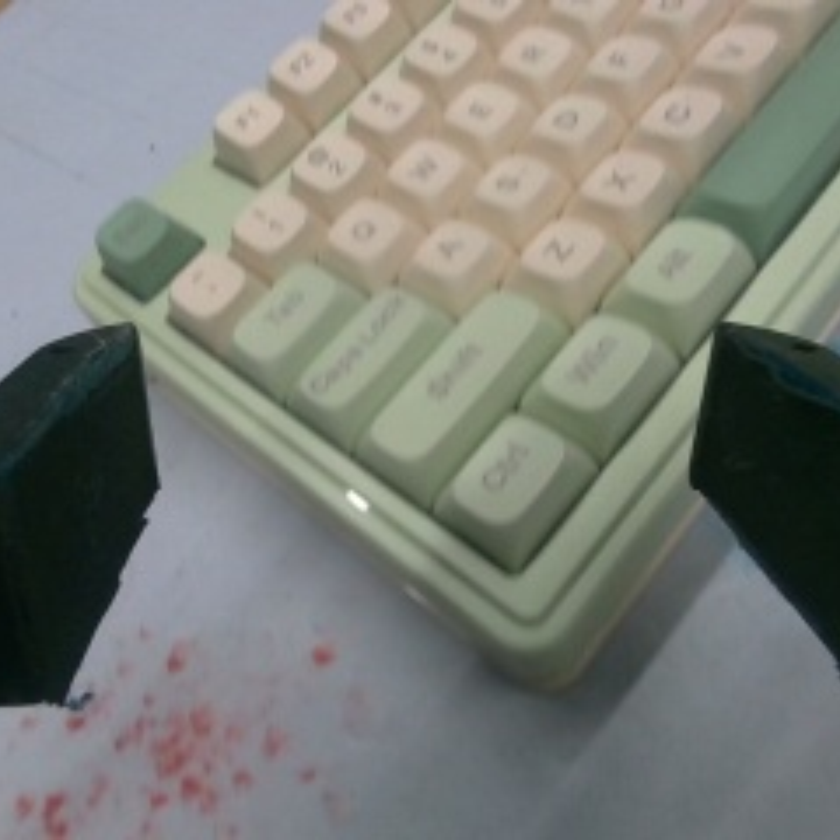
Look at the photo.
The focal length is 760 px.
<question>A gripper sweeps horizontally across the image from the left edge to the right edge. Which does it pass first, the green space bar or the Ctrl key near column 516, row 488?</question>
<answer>The Ctrl key.</answer>
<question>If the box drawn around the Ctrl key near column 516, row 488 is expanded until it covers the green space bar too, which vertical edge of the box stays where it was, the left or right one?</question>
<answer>Left.</answer>
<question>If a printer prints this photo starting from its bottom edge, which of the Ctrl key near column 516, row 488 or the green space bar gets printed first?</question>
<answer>The Ctrl key.</answer>
